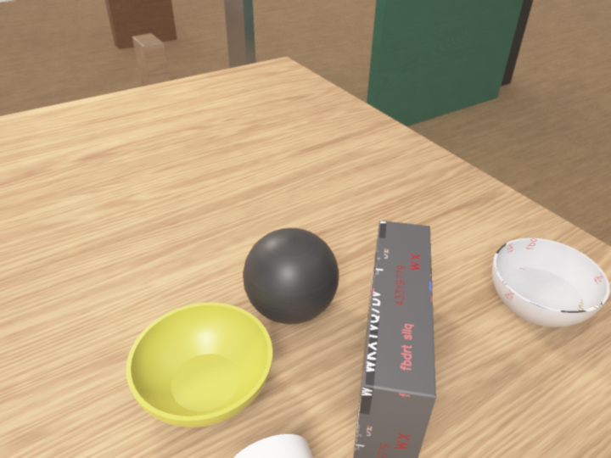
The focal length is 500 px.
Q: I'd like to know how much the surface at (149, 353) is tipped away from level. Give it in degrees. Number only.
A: 58
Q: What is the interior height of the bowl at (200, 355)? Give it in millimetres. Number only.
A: 26
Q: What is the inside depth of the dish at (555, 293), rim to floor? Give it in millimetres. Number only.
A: 23
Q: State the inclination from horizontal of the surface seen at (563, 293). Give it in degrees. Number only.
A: 0
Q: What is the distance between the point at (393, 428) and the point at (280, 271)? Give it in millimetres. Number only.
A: 114
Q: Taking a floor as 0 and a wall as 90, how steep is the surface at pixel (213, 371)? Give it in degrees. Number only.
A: 0
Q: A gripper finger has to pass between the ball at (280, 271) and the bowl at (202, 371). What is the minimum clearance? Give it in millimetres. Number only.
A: 8
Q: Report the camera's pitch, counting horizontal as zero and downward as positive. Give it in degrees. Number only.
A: 38
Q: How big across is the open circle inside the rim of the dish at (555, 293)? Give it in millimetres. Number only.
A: 74
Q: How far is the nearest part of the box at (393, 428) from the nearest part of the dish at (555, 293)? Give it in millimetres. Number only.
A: 53
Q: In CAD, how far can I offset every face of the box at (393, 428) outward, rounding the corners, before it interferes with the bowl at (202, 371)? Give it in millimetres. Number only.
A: 54
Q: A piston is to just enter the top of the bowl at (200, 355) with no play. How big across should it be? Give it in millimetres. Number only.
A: 80
